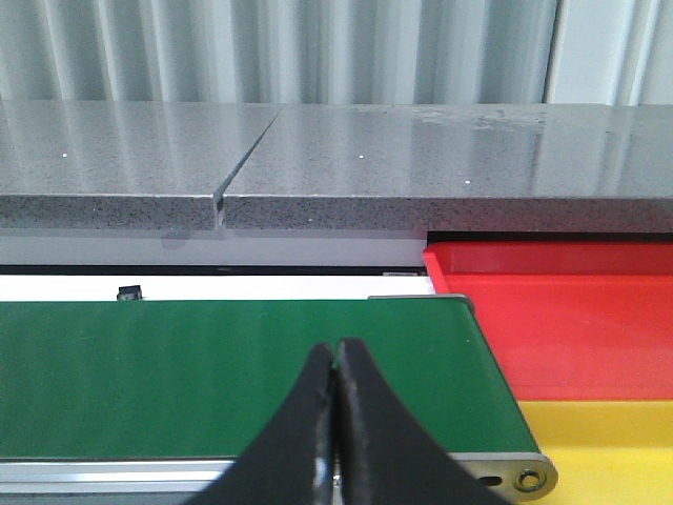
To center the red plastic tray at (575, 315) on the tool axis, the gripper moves 22.3 cm to the right and 16.8 cm down.
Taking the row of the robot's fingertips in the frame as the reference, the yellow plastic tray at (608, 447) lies below it.
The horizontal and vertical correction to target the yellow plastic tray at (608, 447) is 17.4 cm to the right and 17.3 cm down.
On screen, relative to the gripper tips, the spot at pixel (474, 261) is higher.
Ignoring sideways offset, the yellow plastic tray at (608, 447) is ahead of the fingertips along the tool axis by 17.3 cm.
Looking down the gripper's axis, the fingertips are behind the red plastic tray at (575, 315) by 34.0 cm.
